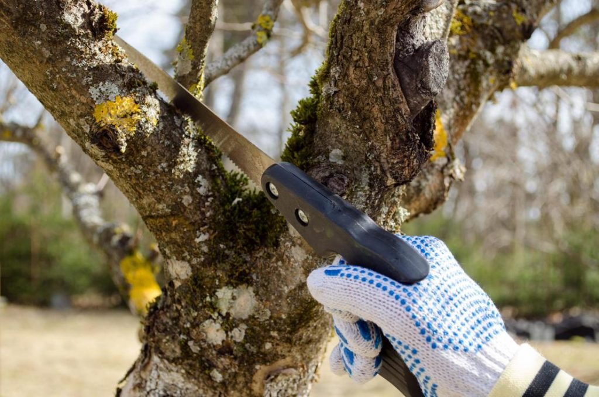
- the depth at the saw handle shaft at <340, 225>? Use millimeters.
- I'd estimate 541 millimeters.
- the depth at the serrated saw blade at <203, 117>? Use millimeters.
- I'd estimate 632 millimeters.
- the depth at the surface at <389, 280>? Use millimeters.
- I'd estimate 515 millimeters.
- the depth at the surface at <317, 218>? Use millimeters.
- I'd estimate 554 millimeters.
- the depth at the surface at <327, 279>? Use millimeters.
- I'd estimate 528 millimeters.
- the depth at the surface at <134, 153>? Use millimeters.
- I'd estimate 583 millimeters.
